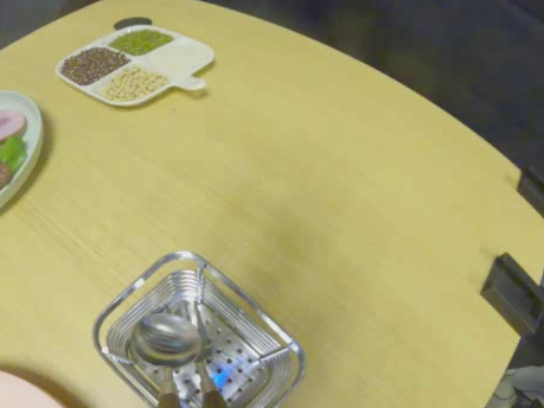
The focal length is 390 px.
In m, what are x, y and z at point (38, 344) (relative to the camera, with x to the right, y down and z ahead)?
(-0.179, 0.119, 0.241)

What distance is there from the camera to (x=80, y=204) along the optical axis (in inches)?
12.66

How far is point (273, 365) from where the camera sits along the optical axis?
0.847ft

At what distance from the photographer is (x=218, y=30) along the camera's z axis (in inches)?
21.00

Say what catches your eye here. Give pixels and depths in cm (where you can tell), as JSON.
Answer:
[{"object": "pale wooden table", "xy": [333, 177], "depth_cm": 39.3}, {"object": "shiny round bowl", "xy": [167, 339]}, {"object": "square wire cutlery holder", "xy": [238, 378]}]

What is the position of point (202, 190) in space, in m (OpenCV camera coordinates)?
(-0.063, -0.015, 0.352)

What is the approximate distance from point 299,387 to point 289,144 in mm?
270

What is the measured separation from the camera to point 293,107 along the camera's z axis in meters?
0.446

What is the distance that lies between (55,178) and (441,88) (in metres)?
0.679

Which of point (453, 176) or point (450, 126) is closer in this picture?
point (453, 176)

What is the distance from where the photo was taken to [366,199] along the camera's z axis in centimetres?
38.6

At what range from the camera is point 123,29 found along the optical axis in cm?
48.2

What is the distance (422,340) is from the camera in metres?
0.310

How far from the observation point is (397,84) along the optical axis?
529mm

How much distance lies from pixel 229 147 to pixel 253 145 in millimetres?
25

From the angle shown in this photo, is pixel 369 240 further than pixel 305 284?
Yes

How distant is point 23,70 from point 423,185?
52.6 cm

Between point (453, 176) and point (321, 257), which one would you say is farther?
point (453, 176)
